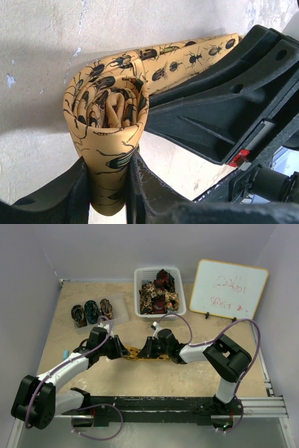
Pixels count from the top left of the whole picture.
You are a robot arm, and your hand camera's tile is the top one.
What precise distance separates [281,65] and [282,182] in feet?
1.37

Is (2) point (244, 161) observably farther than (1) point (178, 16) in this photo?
No

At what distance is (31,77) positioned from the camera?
159 mm

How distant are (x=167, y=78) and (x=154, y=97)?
0.05m

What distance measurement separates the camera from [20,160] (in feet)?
0.55

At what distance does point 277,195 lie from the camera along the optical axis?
19.21 inches

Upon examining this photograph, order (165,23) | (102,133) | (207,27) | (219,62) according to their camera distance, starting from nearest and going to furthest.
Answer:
(102,133)
(219,62)
(165,23)
(207,27)

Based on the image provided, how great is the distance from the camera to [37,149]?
0.572ft

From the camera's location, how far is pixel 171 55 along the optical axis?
0.24m

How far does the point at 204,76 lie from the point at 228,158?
6.9 cm

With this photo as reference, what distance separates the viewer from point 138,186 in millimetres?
89

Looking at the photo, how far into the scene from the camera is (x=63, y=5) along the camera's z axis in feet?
0.54

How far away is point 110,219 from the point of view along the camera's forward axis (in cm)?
25.6

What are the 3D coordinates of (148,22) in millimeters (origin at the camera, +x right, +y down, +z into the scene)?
(-2, -85, 225)

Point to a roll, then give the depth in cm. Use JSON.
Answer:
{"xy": [109, 104], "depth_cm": 14.0}

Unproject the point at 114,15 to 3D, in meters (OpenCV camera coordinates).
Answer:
(-0.029, -0.081, 0.197)

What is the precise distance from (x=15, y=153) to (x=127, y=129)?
10.6 cm

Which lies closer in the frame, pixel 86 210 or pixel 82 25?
pixel 86 210
